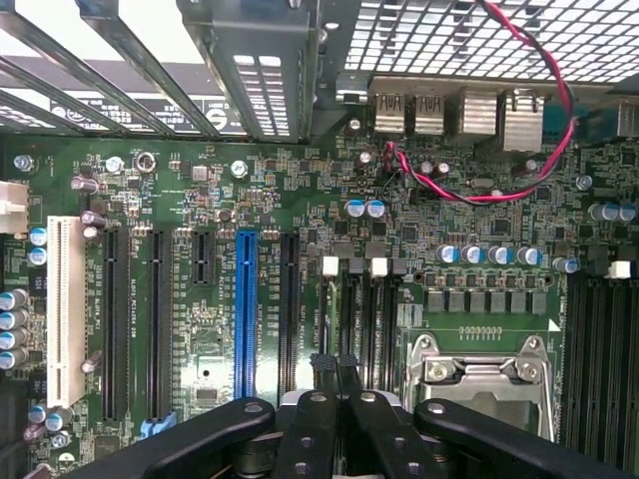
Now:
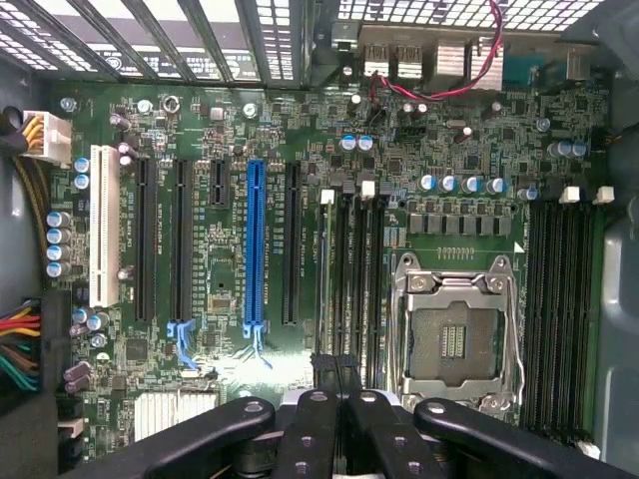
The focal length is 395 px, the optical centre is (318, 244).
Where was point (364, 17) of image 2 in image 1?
[377, 68]
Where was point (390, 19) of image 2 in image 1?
[409, 70]
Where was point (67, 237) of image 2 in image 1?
[23, 318]
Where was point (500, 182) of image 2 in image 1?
[534, 252]
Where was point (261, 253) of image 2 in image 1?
[252, 336]
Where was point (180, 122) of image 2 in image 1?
[156, 182]
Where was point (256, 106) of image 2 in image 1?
[246, 163]
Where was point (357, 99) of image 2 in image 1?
[367, 157]
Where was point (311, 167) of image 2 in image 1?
[311, 234]
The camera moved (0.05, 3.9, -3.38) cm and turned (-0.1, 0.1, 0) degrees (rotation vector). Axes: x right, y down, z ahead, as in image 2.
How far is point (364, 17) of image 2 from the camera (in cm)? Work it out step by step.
Same point in image 1: (377, 68)
Lens distortion: small
Without the rotation = (377, 68) rotated by (0.1, -0.1, 0) degrees = (376, 67)
Shift in y = 67 − 17 = 50 px
Pixels from centre = 67 − 244 = -177 px
Depth = (focal length × move down − pixels from centre × move ahead) / shift = (395 × 3.9 − (-177) × (-3.38)) / 50 = (1540.5 − 598.26) / 50 = 942.24 / 50 = 18.8 cm
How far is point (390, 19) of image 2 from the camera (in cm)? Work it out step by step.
Same point in image 1: (409, 70)
Lens distortion: small
Without the rotation = (409, 70) rotated by (0.1, -0.1, 0) degrees = (408, 69)
Shift in y = 69 − 19 = 50 px
Pixels from centre = 69 − 244 = -175 px
Depth = (focal length × move down − pixels from centre × move ahead) / shift = (395 × 3.9 − (-175) × (-3.38)) / 50 = (1540.5 − 591.5) / 50 = 949 / 50 = 19.0 cm
